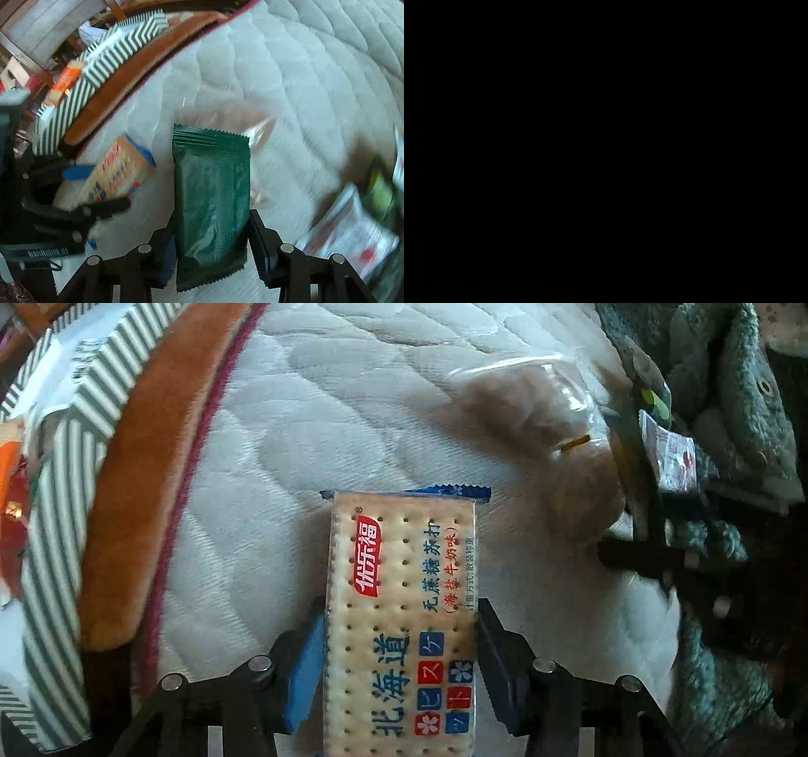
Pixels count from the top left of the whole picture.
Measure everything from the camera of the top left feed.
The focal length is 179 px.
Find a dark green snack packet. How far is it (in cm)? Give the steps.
Position in the image: (210, 183)
Edges: (174, 208), (250, 208)
Apparent span = 250 − 174 = 76 px
Real span ≈ 4.4 cm
Distance from the camera = focal length × real span ÷ apparent span = 179 × 4.4 ÷ 76 = 10.4 cm
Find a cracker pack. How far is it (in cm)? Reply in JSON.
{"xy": [118, 172], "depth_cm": 15.6}
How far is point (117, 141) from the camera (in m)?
0.170
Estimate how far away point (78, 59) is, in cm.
29.0
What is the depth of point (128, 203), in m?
0.155
